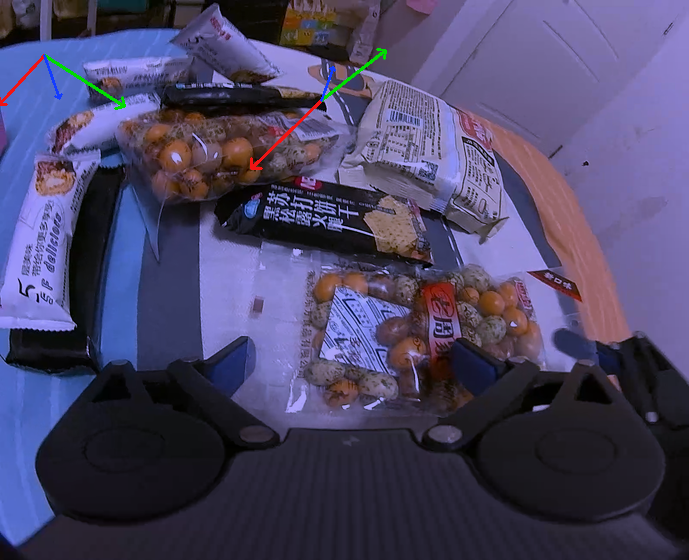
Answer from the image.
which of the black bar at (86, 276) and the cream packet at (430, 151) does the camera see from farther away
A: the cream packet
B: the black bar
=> A
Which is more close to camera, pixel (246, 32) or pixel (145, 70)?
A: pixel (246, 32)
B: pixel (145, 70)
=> B
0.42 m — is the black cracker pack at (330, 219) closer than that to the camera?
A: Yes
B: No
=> A
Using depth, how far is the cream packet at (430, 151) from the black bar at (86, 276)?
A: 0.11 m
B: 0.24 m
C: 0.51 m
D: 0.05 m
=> B
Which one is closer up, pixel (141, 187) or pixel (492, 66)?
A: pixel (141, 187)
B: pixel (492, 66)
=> A
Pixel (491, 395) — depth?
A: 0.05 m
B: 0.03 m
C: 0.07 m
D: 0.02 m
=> C
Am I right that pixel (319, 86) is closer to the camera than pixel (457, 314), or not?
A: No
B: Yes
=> A
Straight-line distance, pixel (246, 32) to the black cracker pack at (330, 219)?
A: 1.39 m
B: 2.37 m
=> A
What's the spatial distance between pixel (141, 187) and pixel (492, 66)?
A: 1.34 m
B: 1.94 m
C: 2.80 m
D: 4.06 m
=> A
